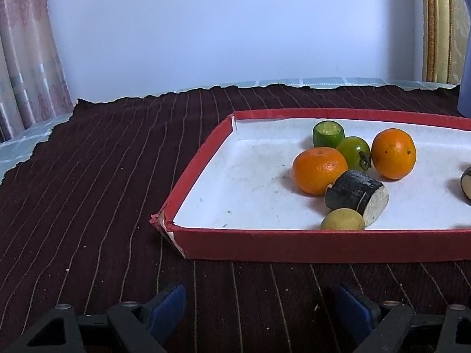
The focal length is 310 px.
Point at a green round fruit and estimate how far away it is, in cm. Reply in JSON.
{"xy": [353, 148], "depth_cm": 24.5}
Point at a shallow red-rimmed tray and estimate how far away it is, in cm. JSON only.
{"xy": [235, 205], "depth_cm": 24.2}
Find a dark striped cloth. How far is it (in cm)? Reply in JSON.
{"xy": [65, 231], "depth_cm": 23.6}
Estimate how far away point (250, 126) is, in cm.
32.4
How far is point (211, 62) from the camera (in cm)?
83.7
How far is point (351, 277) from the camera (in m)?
0.17
